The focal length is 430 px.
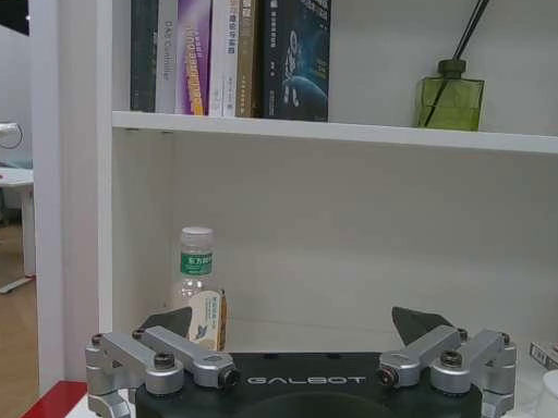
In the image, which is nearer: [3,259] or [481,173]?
[481,173]

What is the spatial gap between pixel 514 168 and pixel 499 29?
212 mm

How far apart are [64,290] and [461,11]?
80.9 cm

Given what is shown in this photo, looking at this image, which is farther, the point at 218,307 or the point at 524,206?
the point at 524,206

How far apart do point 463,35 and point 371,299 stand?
0.44m

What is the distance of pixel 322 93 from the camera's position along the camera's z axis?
25.41 inches

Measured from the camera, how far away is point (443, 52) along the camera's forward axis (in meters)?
0.67

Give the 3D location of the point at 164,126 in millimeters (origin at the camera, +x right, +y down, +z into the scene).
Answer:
(-117, -83, 437)

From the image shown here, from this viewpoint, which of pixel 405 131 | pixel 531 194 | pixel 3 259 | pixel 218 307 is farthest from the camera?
pixel 3 259

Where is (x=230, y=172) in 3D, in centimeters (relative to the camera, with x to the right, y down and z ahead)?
(-8.1, -6.0, 71.5)

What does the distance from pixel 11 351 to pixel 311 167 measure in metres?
2.00

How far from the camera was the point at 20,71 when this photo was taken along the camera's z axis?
186.40 inches

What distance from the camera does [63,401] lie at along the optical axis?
724mm

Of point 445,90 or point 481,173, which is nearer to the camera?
point 445,90

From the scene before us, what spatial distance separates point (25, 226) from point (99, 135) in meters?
2.55

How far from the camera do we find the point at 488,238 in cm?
70.0

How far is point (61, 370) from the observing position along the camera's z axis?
78.6 cm

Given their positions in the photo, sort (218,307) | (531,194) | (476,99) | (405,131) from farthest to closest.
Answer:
(531,194) → (476,99) → (218,307) → (405,131)

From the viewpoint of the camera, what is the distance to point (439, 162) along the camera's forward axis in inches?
27.13

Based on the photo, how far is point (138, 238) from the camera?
586mm

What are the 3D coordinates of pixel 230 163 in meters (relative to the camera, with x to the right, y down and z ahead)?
(-0.080, -0.074, 0.713)

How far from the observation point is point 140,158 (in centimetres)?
57.1

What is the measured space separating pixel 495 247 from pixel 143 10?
0.62 m
